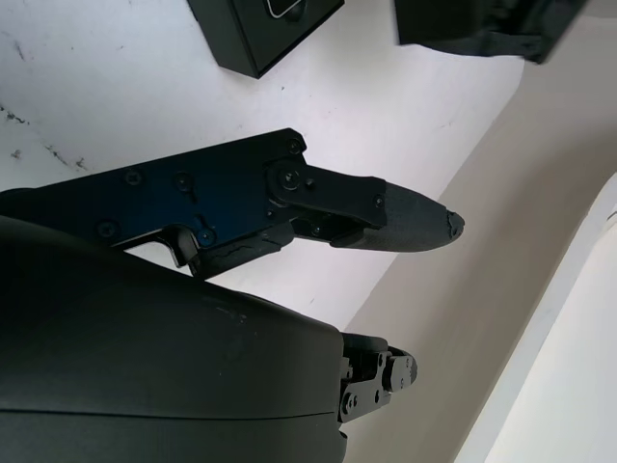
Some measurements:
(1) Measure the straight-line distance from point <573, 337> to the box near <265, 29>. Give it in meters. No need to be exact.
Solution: Somewhere around 0.87 meters.
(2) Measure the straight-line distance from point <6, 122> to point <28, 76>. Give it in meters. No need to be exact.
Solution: Somewhere around 0.02 meters.
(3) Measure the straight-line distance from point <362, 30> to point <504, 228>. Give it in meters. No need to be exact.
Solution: Somewhere around 0.84 meters.
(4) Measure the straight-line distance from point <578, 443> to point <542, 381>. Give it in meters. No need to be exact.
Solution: Somewhere around 0.12 meters.
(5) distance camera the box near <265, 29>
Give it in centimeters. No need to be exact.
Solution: Roughly 21 centimeters.
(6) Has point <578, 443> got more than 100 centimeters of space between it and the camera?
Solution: No
